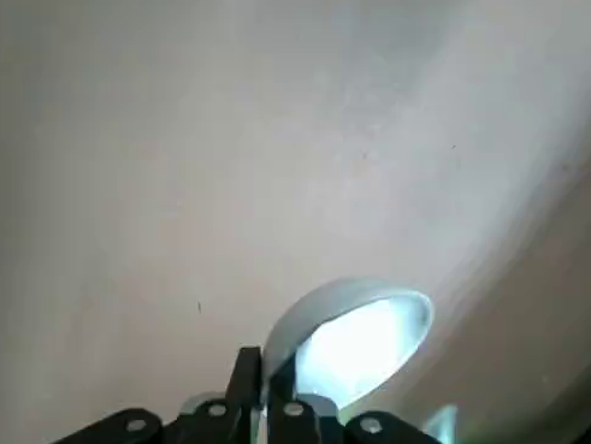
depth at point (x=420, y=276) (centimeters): 49.4
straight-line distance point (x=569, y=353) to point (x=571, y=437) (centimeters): 47.1
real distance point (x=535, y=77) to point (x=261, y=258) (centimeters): 27.7
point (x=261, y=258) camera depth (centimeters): 39.2
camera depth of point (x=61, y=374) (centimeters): 37.9
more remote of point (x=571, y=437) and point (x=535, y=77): point (x=571, y=437)
